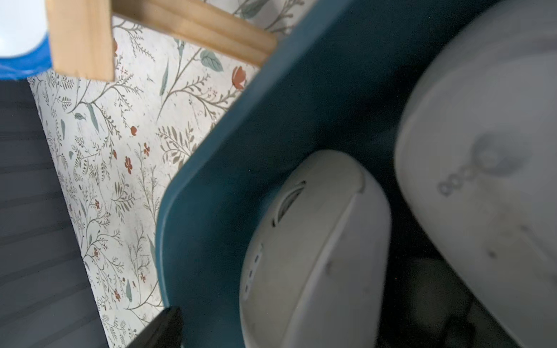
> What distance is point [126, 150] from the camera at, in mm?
254 mm from the camera.
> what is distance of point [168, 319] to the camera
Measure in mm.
It's 82 mm away.
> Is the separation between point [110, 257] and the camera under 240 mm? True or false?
false
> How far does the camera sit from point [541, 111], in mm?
Estimated at 47 mm.
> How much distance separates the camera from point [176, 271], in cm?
It's about 9.4 cm away.
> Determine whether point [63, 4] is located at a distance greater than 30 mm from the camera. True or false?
true
